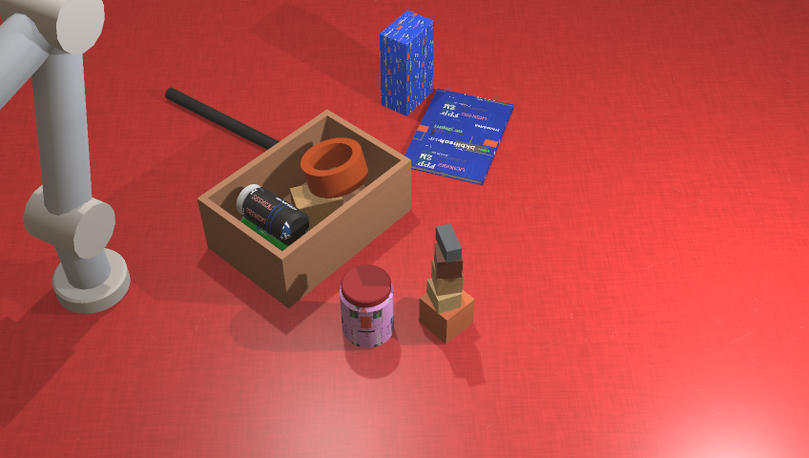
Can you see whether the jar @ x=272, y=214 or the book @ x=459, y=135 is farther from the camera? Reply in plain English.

That's the book.

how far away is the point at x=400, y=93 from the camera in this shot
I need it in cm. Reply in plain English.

The camera is 190 centimetres from the point at x=400, y=93.

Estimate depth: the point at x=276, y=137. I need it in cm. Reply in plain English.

I'd say 189 centimetres.

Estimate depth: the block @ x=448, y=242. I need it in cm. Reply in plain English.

144 centimetres from the camera.

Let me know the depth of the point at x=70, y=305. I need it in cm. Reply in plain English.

It's about 158 centimetres away.

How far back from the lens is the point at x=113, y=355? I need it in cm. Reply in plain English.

Roughly 154 centimetres.

